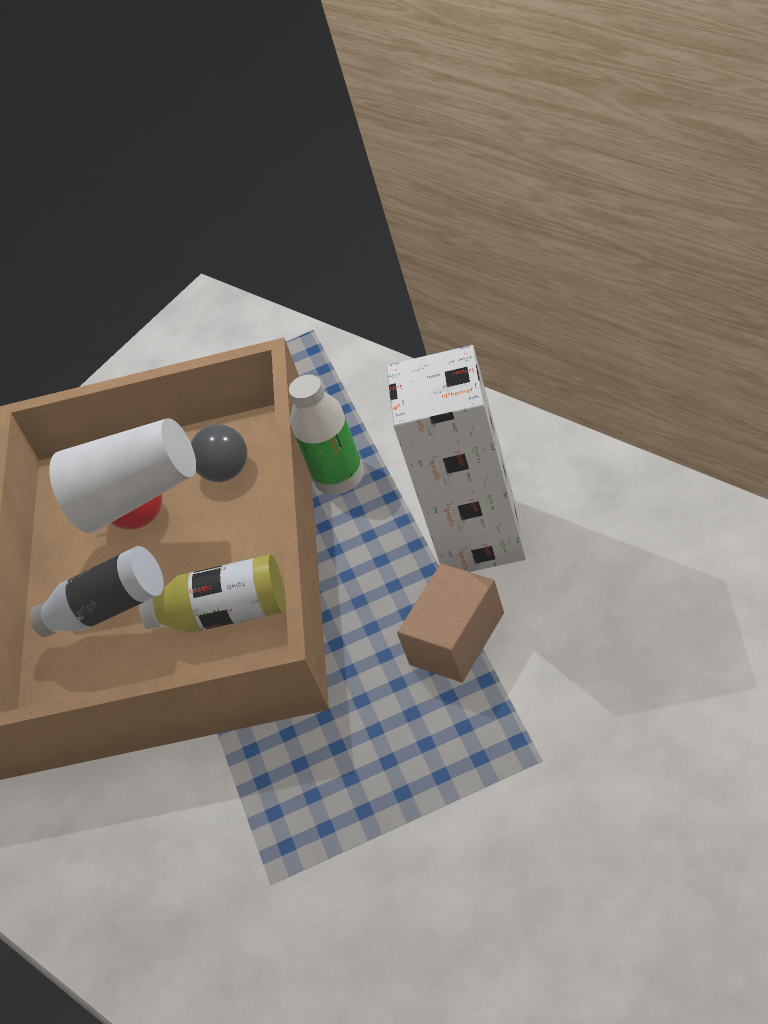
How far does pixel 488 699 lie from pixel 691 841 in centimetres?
21.3

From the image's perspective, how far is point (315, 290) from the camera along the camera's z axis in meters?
3.050

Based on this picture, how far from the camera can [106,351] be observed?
3.080m

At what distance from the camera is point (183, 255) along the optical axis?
3.223 m

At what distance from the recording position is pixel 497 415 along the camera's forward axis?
1.529 metres

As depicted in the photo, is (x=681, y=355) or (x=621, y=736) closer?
(x=621, y=736)

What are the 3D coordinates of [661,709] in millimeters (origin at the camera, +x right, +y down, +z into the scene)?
(223, 159, 1270)

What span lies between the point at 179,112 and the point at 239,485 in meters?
2.236

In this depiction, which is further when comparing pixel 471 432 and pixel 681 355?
pixel 681 355

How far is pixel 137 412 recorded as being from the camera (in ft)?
5.253

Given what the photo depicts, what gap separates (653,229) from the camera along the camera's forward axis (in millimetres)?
1699

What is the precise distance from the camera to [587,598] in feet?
4.463

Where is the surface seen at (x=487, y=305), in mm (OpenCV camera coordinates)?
(132, -263, 2013)

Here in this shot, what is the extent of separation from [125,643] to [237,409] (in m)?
0.291

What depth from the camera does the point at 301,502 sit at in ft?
4.743

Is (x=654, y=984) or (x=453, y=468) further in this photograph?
(x=453, y=468)

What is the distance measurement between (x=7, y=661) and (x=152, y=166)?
2225 mm

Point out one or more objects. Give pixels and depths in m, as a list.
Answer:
- bottle (99,593): 1.391 m
- box (455,459): 1.301 m
